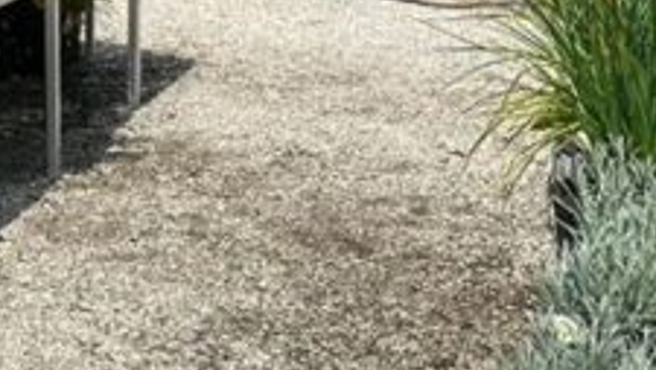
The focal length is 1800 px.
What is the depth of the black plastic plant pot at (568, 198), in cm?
351.8
